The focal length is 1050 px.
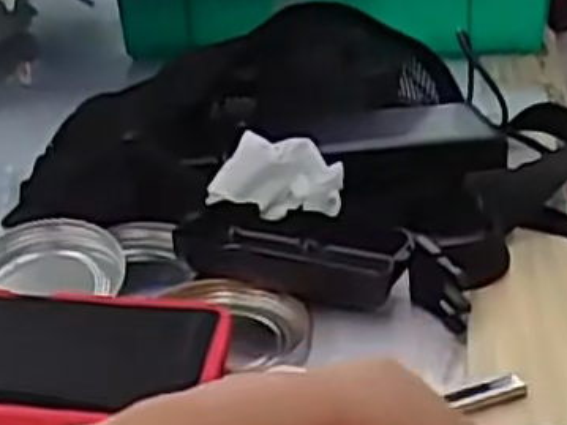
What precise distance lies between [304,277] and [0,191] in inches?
7.82

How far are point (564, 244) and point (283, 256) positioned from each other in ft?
0.49

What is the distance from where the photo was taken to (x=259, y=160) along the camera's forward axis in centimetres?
52.7

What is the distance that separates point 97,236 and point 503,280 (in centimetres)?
19.8

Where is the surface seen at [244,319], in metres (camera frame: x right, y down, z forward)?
(-0.018, 0.049, 0.480)

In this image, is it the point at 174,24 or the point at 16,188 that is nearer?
the point at 16,188

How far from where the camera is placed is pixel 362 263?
0.50 metres

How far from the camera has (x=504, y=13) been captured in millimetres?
805

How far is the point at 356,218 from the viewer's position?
1.705ft

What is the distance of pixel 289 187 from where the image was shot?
0.53 metres

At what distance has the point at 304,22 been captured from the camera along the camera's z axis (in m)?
0.64

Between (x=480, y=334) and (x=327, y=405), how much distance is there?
32.2 cm

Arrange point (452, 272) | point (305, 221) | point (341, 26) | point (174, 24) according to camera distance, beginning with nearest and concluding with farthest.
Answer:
point (452, 272), point (305, 221), point (341, 26), point (174, 24)

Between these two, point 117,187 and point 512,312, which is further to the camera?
point 117,187

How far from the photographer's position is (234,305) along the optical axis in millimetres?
494

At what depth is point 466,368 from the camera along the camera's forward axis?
437mm

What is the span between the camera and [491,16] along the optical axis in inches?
31.51

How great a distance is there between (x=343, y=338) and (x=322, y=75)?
0.737ft

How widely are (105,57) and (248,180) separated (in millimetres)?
535

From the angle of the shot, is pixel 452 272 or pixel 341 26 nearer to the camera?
pixel 452 272

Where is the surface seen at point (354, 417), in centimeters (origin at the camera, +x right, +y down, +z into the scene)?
(1.0, 2.9, 15.1)

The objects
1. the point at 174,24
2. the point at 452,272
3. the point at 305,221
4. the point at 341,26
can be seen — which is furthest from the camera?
the point at 174,24

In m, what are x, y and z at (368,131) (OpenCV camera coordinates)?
(0.046, -0.043, 0.566)
